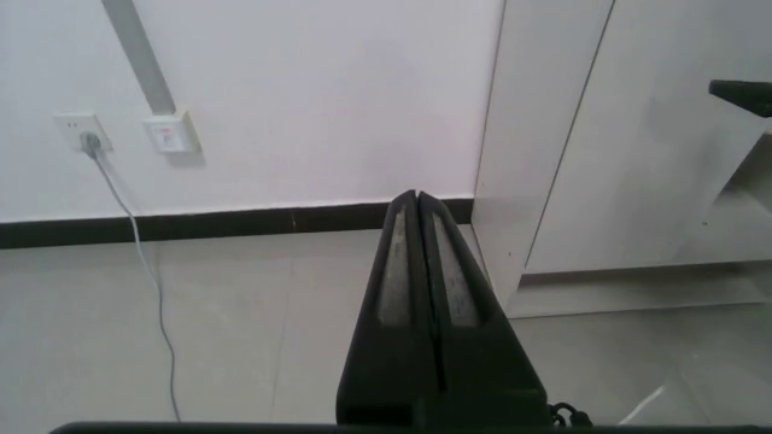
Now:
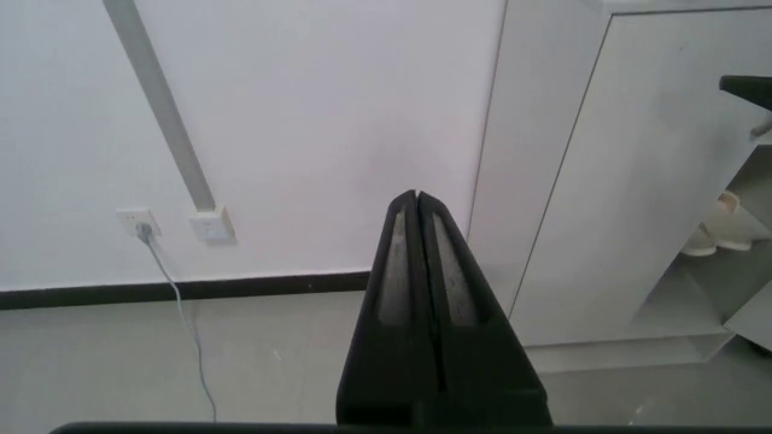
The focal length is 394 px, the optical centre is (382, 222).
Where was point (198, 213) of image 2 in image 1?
[154, 117]
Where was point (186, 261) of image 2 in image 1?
[145, 188]
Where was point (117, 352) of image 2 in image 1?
[60, 298]
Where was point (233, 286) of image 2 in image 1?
[203, 223]
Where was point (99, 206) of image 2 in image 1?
[30, 107]
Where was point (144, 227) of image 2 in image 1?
[89, 137]
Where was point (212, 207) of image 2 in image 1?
[172, 110]
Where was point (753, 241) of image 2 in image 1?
out of view
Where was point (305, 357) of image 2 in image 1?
[287, 302]
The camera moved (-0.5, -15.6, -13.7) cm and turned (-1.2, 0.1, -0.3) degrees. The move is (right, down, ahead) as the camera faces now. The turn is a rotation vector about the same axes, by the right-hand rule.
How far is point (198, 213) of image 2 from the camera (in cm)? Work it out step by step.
In image 1: (154, 117)
Lens distortion: small
Corrected for the turn = (154, 117) rotated by (1.2, -0.1, 0.3) degrees = (152, 107)
Parallax in y = 107 - 213 = -106 px
Pixels from centre = 107 - 222 = -115 px
Depth = (focal length × move down - pixels from centre × move ahead) / parallax = (394 × (-15.6) - (-115) × (-13.7)) / (-106) = (-6146.4 - 1575.5) / (-106) = -7721.9 / (-106) = 72.8 cm
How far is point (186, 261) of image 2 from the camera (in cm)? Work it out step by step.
In image 1: (145, 188)
Lens distortion: small
Corrected for the turn = (145, 188) rotated by (1.2, -0.1, 0.3) degrees = (144, 178)
Parallax in y = 178 - 261 = -83 px
Pixels from centre = 178 - 222 = -44 px
Depth = (focal length × move down - pixels from centre × move ahead) / parallax = (394 × (-15.6) - (-44) × (-13.7)) / (-83) = (-6146.4 - 602.8) / (-83) = -6749.2 / (-83) = 81.3 cm
